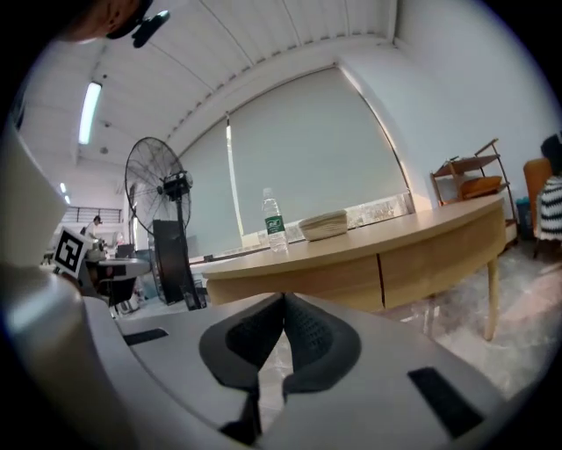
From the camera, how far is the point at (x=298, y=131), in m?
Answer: About 1.406 meters from the camera.
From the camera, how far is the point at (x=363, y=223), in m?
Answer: About 1.308 meters from the camera.
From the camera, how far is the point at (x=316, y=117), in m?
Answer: About 1.323 meters from the camera.
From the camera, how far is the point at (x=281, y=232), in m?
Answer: About 0.467 meters from the camera.
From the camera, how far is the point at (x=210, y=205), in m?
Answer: About 1.900 meters from the camera.
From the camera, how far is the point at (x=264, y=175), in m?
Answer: About 1.550 meters from the camera.
